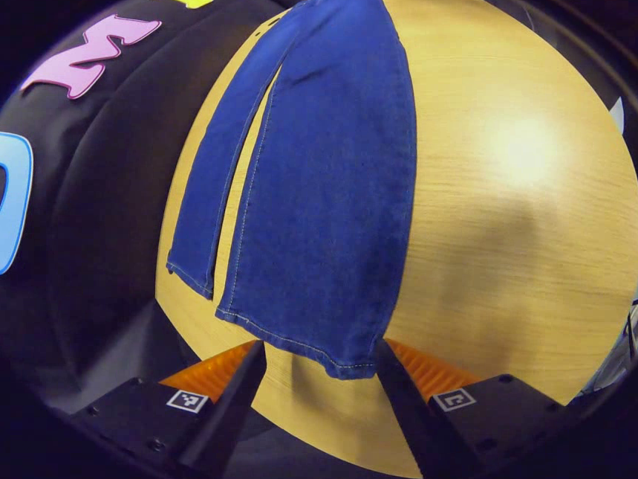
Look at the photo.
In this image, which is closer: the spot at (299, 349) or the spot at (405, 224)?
spot at (405, 224)
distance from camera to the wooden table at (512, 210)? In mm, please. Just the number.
106
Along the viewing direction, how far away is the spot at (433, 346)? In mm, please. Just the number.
124
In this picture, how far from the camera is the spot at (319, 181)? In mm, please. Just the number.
192
